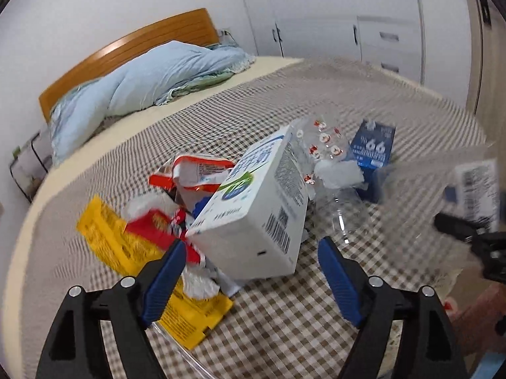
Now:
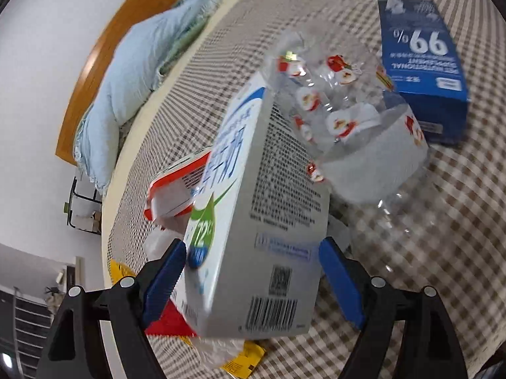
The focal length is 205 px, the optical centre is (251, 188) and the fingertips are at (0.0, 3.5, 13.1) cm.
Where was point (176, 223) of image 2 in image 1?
[185, 192]
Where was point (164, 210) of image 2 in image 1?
[181, 178]
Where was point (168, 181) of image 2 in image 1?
[191, 160]
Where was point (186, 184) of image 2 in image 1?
[200, 171]
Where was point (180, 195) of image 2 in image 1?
[193, 176]
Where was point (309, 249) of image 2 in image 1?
[296, 217]
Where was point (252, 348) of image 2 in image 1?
[221, 300]
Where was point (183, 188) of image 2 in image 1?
[197, 172]
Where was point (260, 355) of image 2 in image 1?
[222, 313]
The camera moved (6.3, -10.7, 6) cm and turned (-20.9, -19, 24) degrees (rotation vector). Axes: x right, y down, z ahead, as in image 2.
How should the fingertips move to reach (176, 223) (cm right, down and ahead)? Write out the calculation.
In image 1: (185, 192)
Lens distortion: small
Without the rotation = (185, 192) rotated by (20.9, 19, -24) degrees = (244, 131)
Parallax in y = 131 - 223 = -92 px
Pixels from centre = 131 - 188 = -57 px
Depth = (focal length * move down - pixels from centre * move ahead) / parallax = (205 * (-10.7) - (-57) * 6) / (-92) = (-2193.5 - (-342)) / (-92) = -1851.5 / (-92) = 20.1 cm
Right of the camera: about -7.8 cm
Down from the camera: about 3.7 cm
Offset = (right, down, depth) - fingertips = (-7.8, 3.7, 20.1) - (0.0, 3.5, 13.1) = (-7.8, 0.2, 7.0) cm
Between the fingers? no
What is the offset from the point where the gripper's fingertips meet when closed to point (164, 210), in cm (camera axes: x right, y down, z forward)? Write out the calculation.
In image 1: (181, 178)
Lens distortion: small
Without the rotation = (181, 178) rotated by (20.9, 19, -24) degrees = (234, 119)
Parallax in y = 119 - 210 = -91 px
Pixels from centre = 119 - 188 = -69 px
Depth = (focal length * move down - pixels from centre * move ahead) / parallax = (205 * (-10.7) - (-69) * 6) / (-91) = (-2193.5 - (-414)) / (-91) = -1779.5 / (-91) = 19.6 cm
Right of the camera: about -9.0 cm
Down from the camera: about 2.3 cm
Offset = (right, down, depth) - fingertips = (-9.0, 2.3, 19.6) - (0.0, 3.5, 13.1) = (-9.0, -1.2, 6.5) cm
Between the fingers? no
